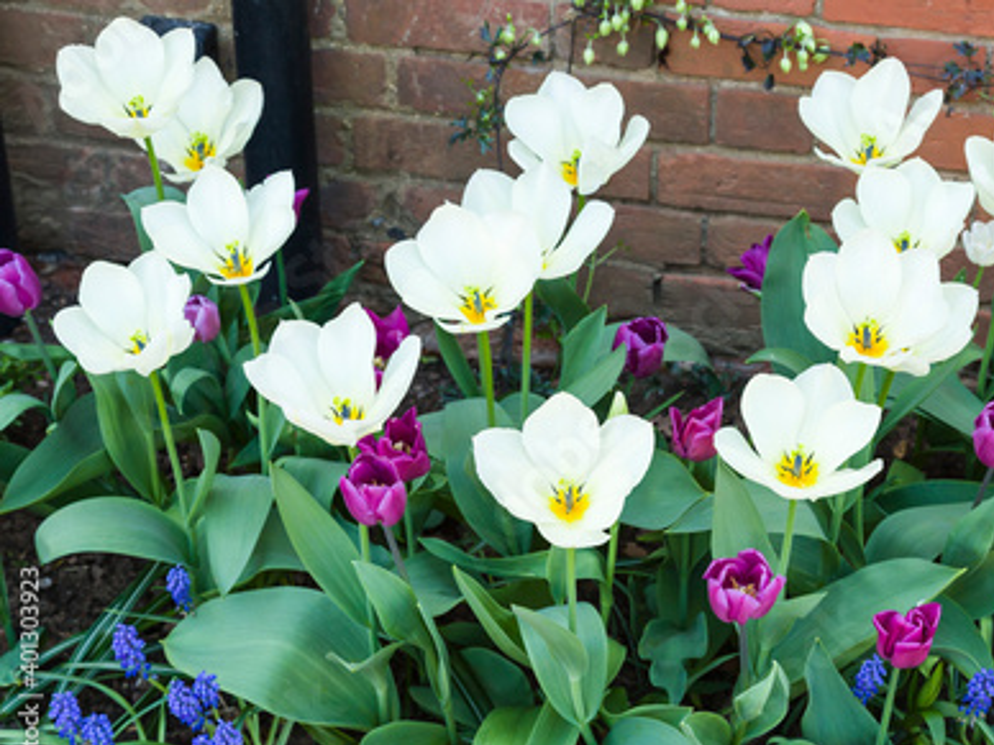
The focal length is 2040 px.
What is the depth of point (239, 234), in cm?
156.3
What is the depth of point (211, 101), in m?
1.677
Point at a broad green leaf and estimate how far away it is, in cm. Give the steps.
Location: (283, 656)
Opposite edges: (183, 620), (377, 689)
Size in pixels = √((377 − 183)² + (689 − 620)²) = 206 px
Real size ≈ 15.4 cm
Distance = focal length × real size ÷ size in pixels = 2040 × 15.4 ÷ 206 = 152.5 cm
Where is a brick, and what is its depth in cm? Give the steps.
Location: (749, 185)
Opposite edges: (659, 177), (851, 190)
Size in pixels = √((851 − 659)² + (190 − 177)²) = 192 px
Real size ≈ 19.2 cm
Distance = focal length × real size ÷ size in pixels = 2040 × 19.2 ÷ 192 = 204.0 cm
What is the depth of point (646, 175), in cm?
204.4
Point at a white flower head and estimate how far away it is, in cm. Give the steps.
Location: (564, 469)
Opposite edges: (477, 472), (646, 467)
Size in pixels = √((646 − 477)² + (472 − 467)²) = 169 px
Real size ≈ 11.3 cm
Distance = focal length × real size ÷ size in pixels = 2040 × 11.3 ÷ 169 = 136.4 cm
